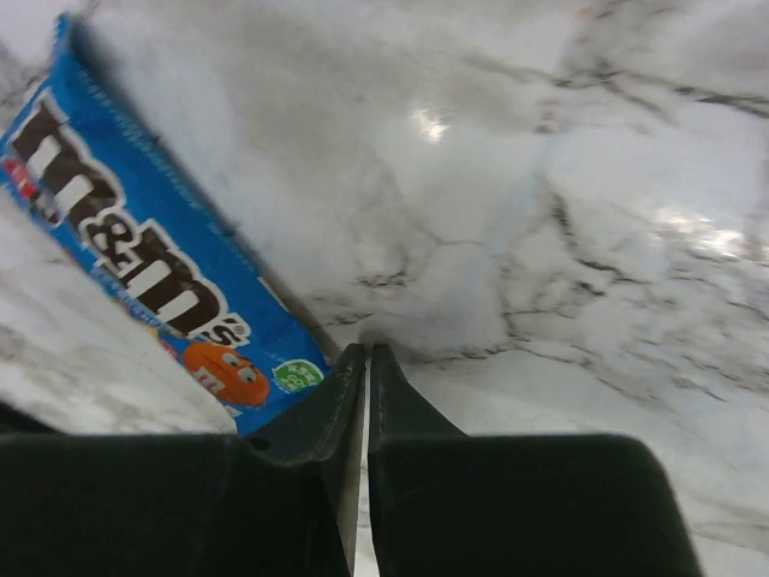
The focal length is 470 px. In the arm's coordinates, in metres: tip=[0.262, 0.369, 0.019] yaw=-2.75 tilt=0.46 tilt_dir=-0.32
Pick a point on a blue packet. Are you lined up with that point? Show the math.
Blue packet: pixel (84, 168)
Going straight down, the gripper lands at: (372, 347)
Offset right in the picture ≈ -0.070 m
Offset up in the picture ≈ 0.059 m
Picture right, in the arm's axes = (cos(yaw), sin(yaw)) = (cos(-2.75), sin(-2.75)) = (-0.924, -0.382)
Picture up, in the arm's axes = (-sin(yaw), cos(yaw)) = (0.382, -0.924)
Move = offset right * picture right + offset up * picture up = -0.070 * (-0.924, -0.382) + 0.059 * (0.382, -0.924) = (0.087, -0.028) m
New position = tip + move = (0.262, 0.369) + (0.087, -0.028) = (0.349, 0.341) m
Length of the move = sqrt(0.087^2 + (-0.028)^2) = 0.091 m
Lined up (within 0.02 m)? 0.091 >= 0.02, so no
